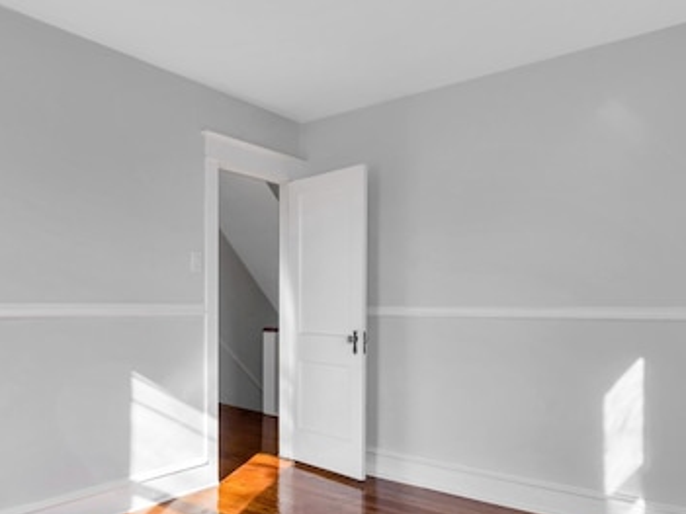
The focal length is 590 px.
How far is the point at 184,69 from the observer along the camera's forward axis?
3518mm

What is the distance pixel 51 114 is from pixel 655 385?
10.9 ft

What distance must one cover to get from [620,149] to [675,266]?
67 centimetres

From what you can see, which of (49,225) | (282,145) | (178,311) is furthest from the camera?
(282,145)

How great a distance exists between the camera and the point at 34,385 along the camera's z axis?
9.00 ft

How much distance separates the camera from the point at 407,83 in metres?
3.84

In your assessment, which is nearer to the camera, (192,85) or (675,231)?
(675,231)

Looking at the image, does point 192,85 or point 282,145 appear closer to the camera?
point 192,85

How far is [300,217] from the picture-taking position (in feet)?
14.4

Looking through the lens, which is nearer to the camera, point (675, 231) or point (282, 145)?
point (675, 231)

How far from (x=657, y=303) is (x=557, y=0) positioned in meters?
1.55

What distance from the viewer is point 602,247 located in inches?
130

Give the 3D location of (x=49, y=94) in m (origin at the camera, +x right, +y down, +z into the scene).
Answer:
(-1.47, -0.81, 2.90)

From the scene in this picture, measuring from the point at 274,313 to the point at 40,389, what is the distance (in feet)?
13.0

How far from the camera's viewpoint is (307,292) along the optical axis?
429cm

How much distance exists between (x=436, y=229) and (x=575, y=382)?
1223mm

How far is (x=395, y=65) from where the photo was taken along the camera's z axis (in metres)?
3.57

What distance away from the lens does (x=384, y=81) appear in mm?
3803

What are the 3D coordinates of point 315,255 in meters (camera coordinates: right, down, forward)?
(-0.21, -0.01, 4.25)

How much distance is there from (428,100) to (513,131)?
62cm

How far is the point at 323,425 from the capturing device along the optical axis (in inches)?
161

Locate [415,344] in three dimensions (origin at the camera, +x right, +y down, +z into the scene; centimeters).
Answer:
(46, 58, 390)

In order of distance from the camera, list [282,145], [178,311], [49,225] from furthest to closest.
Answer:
[282,145], [178,311], [49,225]
